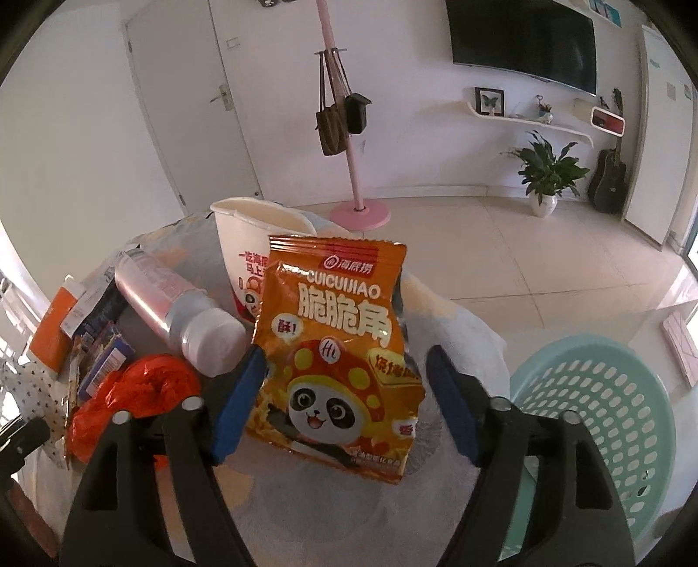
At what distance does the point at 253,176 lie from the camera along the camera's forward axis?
5.422 ft

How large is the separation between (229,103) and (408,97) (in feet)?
3.522

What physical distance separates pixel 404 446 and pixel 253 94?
174.9 cm

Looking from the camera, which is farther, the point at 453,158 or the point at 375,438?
the point at 453,158

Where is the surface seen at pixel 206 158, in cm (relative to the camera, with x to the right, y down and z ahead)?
(-100.0, -87.8, 154.5)

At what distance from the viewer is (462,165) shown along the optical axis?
4.736 ft

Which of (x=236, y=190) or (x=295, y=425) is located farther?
(x=236, y=190)

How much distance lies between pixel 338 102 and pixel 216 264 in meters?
1.175

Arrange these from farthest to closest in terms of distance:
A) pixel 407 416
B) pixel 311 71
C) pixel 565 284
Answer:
pixel 311 71
pixel 565 284
pixel 407 416

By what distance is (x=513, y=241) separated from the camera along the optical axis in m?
1.222

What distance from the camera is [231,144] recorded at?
58.26 inches

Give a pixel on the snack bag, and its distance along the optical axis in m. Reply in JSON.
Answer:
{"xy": [336, 358], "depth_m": 0.102}

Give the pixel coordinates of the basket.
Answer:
[611, 419]

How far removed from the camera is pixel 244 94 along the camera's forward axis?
122.9 cm

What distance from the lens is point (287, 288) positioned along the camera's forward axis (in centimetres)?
11.3

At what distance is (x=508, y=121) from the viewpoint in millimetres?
1171

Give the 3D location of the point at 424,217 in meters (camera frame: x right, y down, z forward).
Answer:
(0.432, -0.374, 1.465)

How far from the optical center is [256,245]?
0.442 feet

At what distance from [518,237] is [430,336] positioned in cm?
142.0
